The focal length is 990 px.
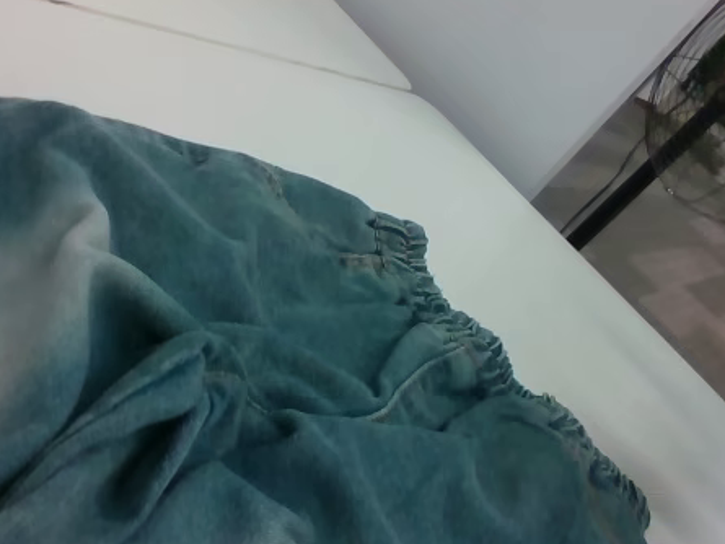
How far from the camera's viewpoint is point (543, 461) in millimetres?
439

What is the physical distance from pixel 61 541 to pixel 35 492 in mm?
14

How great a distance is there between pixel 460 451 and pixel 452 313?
0.488 feet

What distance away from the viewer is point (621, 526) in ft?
1.423

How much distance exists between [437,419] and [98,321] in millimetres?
183

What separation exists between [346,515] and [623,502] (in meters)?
0.173

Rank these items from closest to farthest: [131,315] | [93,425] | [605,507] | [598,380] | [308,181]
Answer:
[93,425]
[131,315]
[605,507]
[308,181]
[598,380]

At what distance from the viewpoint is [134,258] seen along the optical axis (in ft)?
1.253

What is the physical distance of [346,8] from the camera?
3.298 ft

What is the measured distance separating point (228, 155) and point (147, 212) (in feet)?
0.349

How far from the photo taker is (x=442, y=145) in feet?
2.789

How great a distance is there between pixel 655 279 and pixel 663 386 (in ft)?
7.900

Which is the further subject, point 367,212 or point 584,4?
point 584,4

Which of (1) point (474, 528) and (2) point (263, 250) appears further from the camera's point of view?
(2) point (263, 250)

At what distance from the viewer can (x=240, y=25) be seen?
739 millimetres

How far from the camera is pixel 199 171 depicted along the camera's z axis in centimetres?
46.7

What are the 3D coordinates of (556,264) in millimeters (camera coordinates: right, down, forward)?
(155, -6, 806)

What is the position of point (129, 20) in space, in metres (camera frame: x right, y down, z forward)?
(-0.140, -0.151, 0.604)

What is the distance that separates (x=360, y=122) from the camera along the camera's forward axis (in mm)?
750

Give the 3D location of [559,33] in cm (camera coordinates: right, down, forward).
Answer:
(17.7, -21.5, 92.1)

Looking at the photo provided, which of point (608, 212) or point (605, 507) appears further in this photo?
point (608, 212)

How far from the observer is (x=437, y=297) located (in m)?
0.550

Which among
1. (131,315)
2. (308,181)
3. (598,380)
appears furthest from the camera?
(598,380)
